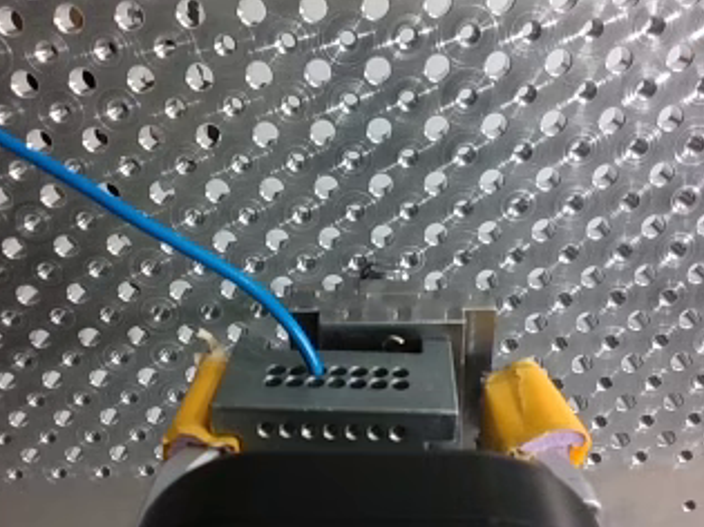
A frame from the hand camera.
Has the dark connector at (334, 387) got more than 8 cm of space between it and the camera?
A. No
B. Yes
B.

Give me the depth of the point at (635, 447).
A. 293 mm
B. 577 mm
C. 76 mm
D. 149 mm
A.

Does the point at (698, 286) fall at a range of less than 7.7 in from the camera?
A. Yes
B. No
B.

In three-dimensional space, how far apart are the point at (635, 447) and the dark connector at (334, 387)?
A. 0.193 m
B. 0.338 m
A.

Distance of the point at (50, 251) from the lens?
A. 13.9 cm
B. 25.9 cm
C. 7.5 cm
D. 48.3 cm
B.

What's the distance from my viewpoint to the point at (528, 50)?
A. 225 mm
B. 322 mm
A.

